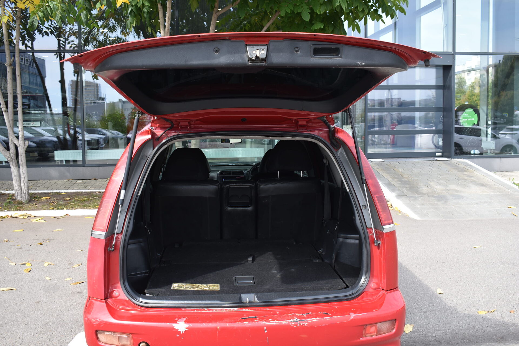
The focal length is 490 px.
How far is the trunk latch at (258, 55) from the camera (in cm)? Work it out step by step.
Endpoints: (247, 53), (266, 53)
Actual size ≈ 7.1 cm
Size in the image = 266 - 247 = 19 px
Distance from the camera = focal length · actual size / size in the image = 490 · 7.1 / 19 = 183.1 cm
